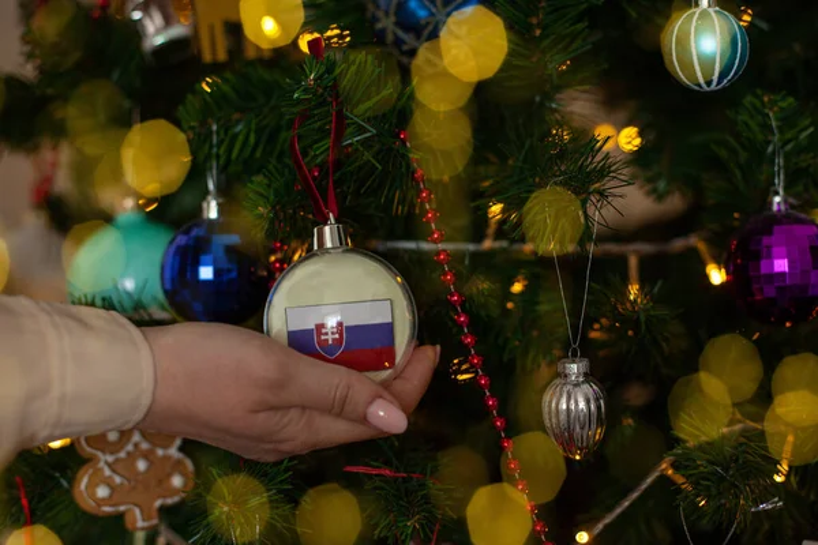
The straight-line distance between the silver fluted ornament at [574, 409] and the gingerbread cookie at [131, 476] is 27.0 cm.
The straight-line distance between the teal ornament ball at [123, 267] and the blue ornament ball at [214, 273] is 18.1 cm.
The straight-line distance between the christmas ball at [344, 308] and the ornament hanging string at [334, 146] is 7.9 cm.
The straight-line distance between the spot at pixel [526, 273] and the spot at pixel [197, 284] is 18.6 cm.
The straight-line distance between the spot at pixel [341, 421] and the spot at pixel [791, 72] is 38.0 cm.
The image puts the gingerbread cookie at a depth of 68.9 cm.
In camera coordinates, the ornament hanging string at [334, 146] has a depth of 57.8 cm.
